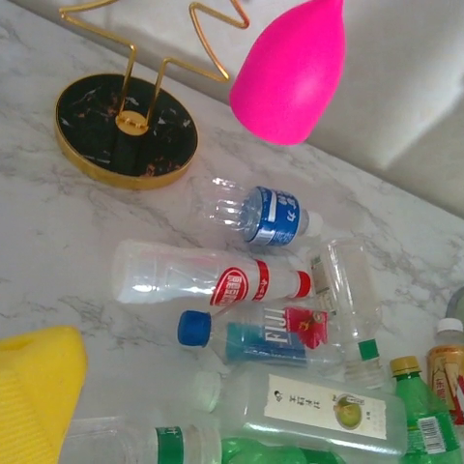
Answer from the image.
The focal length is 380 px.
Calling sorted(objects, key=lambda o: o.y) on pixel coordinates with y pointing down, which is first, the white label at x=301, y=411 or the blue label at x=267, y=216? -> The blue label.
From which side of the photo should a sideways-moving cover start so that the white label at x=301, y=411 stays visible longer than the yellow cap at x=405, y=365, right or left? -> Right.
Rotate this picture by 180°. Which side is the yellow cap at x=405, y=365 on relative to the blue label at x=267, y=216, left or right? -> Left.
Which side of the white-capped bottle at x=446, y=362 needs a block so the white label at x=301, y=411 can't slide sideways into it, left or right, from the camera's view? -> Left.
